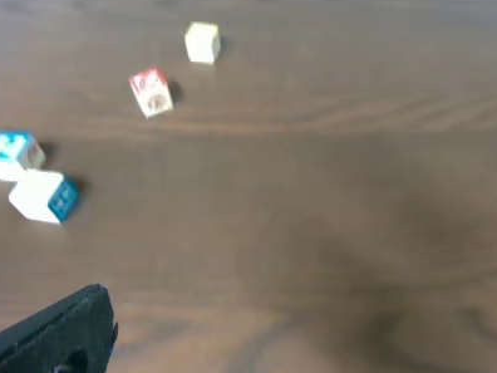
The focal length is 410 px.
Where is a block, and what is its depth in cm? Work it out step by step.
Position in the image: (45, 194)
Endpoints: (31, 219), (58, 172)
Size in the image = √((58 − 31)² + (219 − 172)²) = 54 px
True size ≈ 4.4 cm
Distance from the camera = focal length × true size ÷ size in the image = 410 × 4.4 ÷ 54 = 33.4 cm
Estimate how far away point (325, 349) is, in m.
0.283
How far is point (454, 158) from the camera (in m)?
0.393
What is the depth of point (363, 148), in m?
0.397
